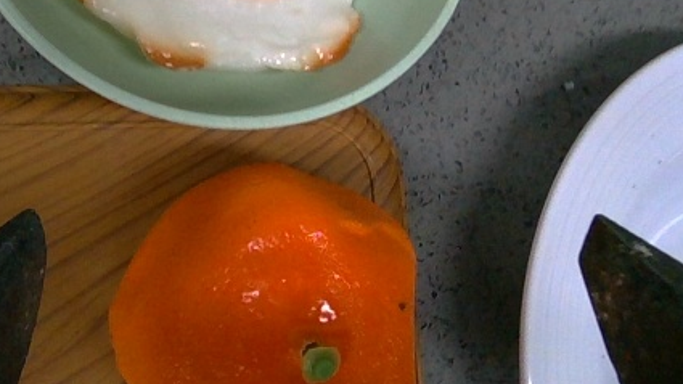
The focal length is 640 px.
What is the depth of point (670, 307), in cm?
8.2
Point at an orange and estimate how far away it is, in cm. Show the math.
Position in the image: (275, 330)
Opposite edges: (113, 339), (414, 323)
Size in the image = √((414 − 113)² + (339 − 323)²) = 301 px
True size ≈ 6.3 cm
Distance = focal length × true size ÷ size in the image = 640 × 6.3 ÷ 301 = 13.4 cm
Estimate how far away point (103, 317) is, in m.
0.17
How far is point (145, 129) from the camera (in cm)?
18.5
